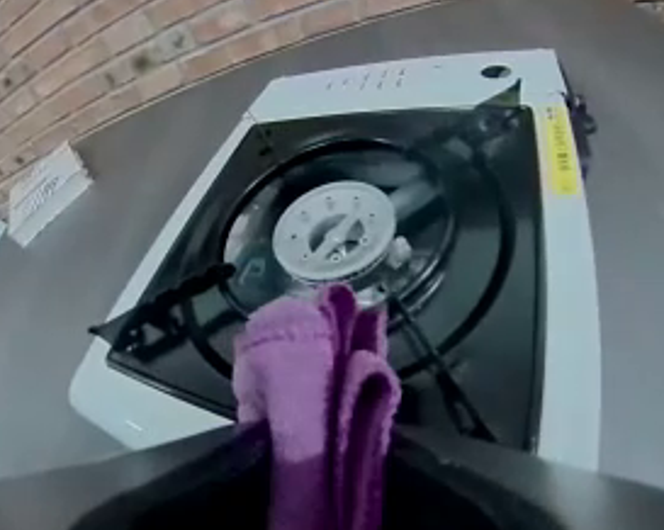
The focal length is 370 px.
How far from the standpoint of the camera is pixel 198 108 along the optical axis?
58.6 cm

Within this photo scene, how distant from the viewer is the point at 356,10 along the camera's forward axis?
573 mm

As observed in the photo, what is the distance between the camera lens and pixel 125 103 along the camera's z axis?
0.70 meters

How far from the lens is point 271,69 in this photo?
0.58m

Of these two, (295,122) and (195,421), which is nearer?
(195,421)

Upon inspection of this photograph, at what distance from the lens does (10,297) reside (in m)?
0.44

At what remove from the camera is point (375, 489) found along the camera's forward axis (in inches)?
3.35

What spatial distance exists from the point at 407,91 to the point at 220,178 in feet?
0.50

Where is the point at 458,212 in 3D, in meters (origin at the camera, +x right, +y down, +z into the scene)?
(0.062, -0.025, 0.175)

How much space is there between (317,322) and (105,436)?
0.27 meters

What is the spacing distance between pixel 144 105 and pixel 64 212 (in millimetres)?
318

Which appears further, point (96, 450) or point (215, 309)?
point (96, 450)

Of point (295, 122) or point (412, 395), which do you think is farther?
point (295, 122)

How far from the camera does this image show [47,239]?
0.50 metres

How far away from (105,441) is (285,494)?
25.6cm

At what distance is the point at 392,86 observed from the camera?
0.854ft

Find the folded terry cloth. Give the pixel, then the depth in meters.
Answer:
(319, 458), 0.088 meters

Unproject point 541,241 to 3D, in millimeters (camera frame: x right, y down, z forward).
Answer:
(93, -10, 152)
